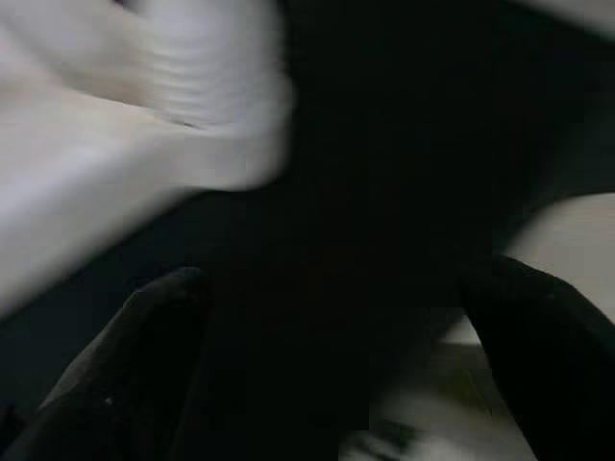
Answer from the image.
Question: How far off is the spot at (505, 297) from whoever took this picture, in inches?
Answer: 3.2 in

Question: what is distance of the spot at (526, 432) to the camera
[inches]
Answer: 2.9 in

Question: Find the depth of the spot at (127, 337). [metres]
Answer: 0.067 m

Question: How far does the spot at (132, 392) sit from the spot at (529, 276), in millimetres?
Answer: 77 mm

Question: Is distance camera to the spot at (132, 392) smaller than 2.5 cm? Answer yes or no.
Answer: No

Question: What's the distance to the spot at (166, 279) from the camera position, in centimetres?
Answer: 8.8 cm

